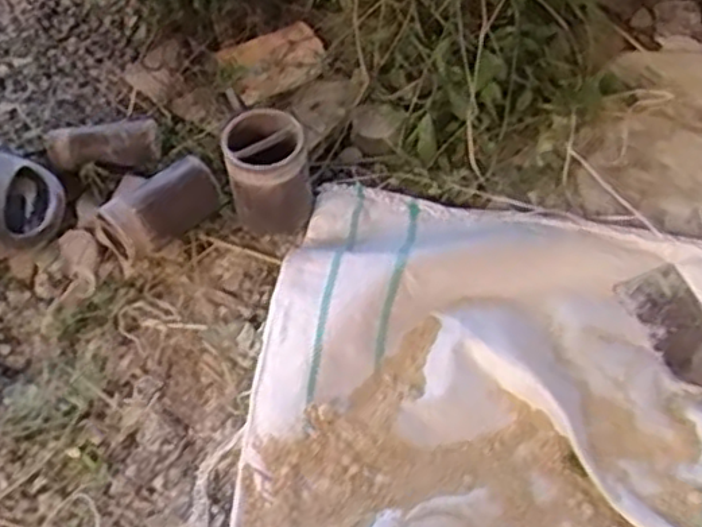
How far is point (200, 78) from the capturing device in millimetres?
911

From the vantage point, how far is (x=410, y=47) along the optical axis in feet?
2.943

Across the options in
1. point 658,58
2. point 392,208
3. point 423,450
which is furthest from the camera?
point 658,58

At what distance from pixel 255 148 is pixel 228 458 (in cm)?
28.0

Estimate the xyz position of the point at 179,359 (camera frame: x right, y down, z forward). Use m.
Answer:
(-0.153, 0.086, 0.768)

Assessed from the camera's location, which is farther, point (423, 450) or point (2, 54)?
point (2, 54)

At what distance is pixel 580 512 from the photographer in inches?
26.91

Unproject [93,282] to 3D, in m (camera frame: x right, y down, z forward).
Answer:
(-0.245, 0.018, 0.818)

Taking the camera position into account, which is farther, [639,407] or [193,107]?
[193,107]

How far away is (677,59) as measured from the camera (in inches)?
37.77

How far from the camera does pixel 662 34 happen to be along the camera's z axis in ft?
3.260

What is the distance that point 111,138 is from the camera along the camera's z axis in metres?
0.862

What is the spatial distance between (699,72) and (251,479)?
2.208ft

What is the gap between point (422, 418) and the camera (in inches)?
28.28

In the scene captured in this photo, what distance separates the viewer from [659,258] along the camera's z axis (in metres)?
0.813

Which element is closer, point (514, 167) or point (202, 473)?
point (202, 473)

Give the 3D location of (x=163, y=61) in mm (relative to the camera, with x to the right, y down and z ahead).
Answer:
(-205, -222, 932)

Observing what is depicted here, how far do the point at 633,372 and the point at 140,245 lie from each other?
465mm

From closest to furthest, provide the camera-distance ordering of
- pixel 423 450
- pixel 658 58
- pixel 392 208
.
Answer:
1. pixel 423 450
2. pixel 392 208
3. pixel 658 58

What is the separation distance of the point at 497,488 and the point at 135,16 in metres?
0.657

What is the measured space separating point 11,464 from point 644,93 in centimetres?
73.2

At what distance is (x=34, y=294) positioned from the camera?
824 millimetres

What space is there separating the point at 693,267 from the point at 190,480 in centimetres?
50.4
